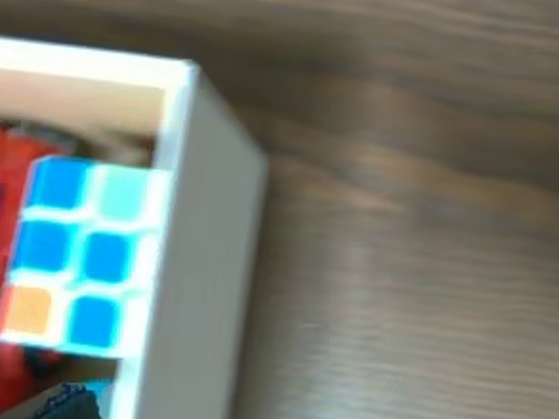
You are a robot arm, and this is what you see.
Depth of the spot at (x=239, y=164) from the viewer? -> 22.0 centimeters
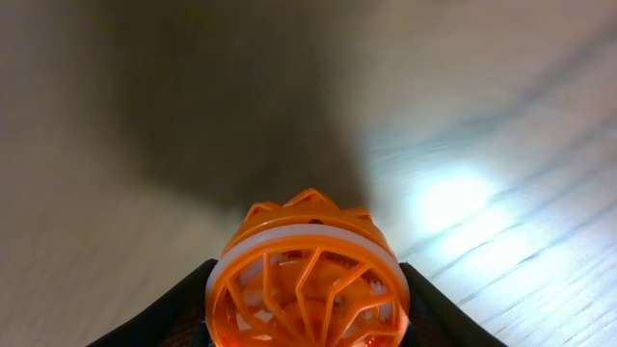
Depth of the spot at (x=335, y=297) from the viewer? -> 7.5 centimeters
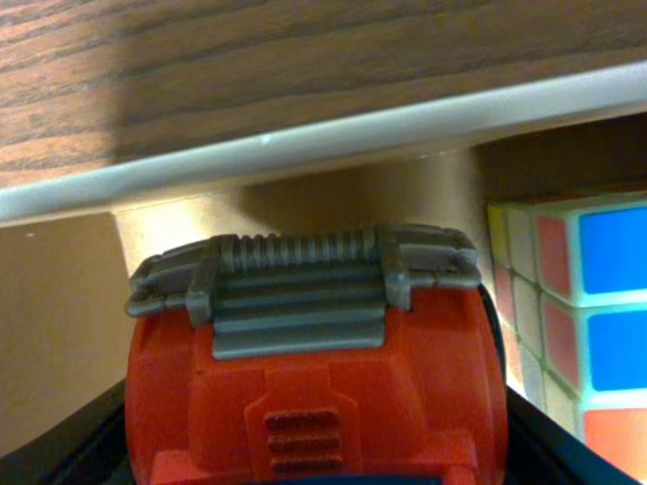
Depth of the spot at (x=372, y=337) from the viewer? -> 6.6 centimeters
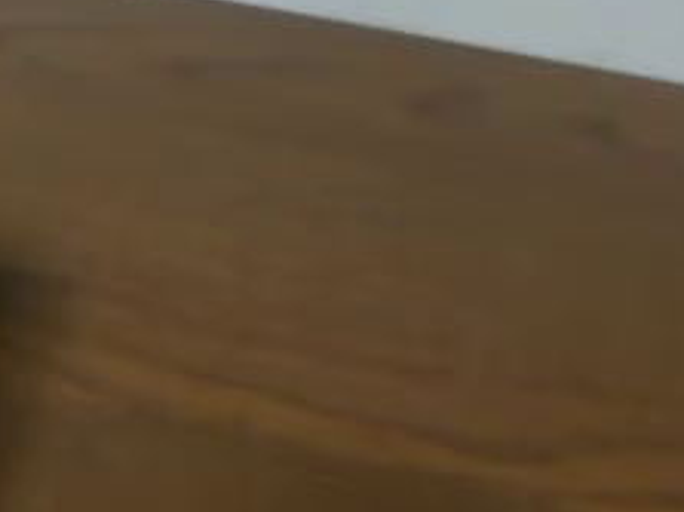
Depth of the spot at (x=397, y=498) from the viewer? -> 32.4 centimeters
